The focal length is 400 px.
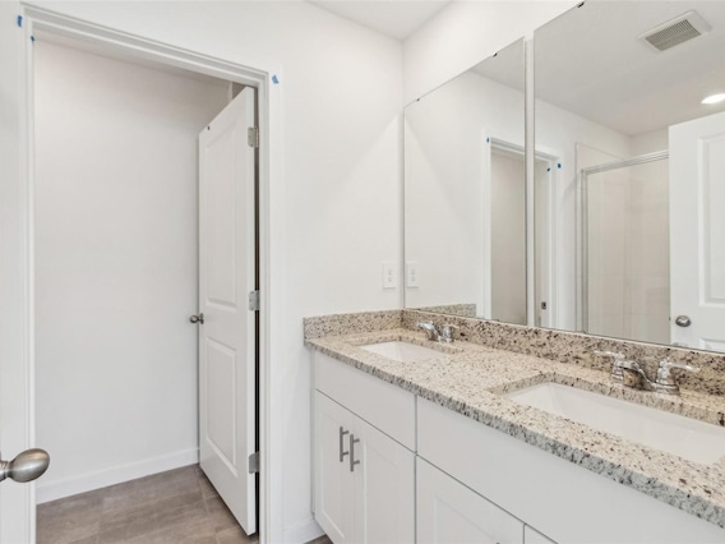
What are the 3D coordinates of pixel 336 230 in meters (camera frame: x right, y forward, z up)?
(-0.12, 1.83, 0.19)

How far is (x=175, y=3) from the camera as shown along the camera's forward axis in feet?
4.75

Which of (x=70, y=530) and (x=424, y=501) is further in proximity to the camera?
(x=70, y=530)

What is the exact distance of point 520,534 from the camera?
2.73ft

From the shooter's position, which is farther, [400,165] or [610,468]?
[400,165]

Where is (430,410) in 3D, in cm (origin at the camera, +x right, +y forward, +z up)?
(19, 108, -38)

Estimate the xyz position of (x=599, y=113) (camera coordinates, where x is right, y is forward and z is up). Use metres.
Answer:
(0.78, 1.30, 0.52)

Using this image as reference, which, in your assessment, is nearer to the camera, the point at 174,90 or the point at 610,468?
the point at 610,468

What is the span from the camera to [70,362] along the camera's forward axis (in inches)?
83.6

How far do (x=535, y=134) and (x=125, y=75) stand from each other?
7.25 ft

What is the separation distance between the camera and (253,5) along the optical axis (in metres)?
1.61

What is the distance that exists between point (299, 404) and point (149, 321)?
45.6 inches

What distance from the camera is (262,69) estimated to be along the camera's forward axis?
63.9 inches

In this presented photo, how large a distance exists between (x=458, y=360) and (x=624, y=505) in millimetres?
715

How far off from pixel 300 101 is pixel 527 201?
1044mm

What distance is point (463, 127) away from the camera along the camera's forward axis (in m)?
1.77

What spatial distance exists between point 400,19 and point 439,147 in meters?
0.63

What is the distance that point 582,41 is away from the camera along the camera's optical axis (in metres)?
1.32

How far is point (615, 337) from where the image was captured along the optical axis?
1221mm

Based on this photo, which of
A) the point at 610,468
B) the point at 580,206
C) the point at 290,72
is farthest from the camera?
the point at 290,72

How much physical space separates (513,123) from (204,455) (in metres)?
2.31

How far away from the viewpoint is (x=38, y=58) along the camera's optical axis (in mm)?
2050

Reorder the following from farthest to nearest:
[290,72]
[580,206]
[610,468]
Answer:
[290,72]
[580,206]
[610,468]
